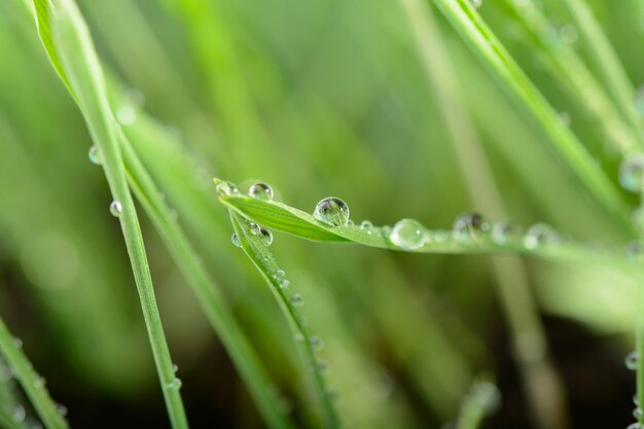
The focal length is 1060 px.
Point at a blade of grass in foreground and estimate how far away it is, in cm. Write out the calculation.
Position in the image: (431, 241)
Opposite edges: (221, 201), (632, 269)
Apparent size = √((632 - 221)² + (269 - 201)²) = 417 px
Physical size ≈ 2.4 cm
Depth = focal length · physical size / apparent size = 1060 · 2.4 / 417 = 6.1 cm
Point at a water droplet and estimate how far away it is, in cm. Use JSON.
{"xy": [470, 227], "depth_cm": 7.0}
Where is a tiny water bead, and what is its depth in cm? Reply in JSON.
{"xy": [407, 234], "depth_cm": 6.4}
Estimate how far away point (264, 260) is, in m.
0.060
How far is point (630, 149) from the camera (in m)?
0.080
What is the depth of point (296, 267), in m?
0.091
